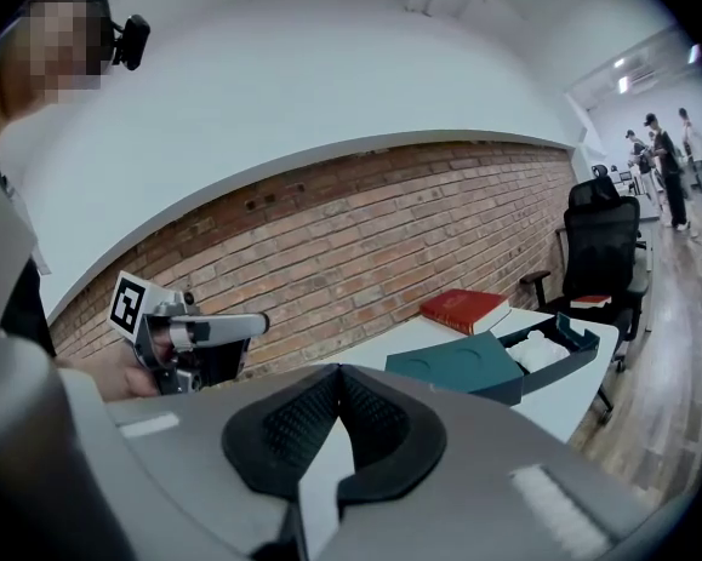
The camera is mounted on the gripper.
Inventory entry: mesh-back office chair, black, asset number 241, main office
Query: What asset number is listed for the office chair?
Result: Asset number 241
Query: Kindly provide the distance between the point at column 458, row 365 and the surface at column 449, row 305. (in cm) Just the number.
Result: 33.6
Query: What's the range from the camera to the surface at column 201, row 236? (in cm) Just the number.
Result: 55.5
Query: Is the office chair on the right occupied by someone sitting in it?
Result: No, nobody is sitting in the chair.
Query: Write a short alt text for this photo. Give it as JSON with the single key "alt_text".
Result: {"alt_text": "Wide-angle view over a gripper toward a white table with a book and an open box, beside a brick wall in an office"}
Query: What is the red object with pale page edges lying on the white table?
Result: A thick hardcover book
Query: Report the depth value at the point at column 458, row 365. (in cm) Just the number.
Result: 29.6
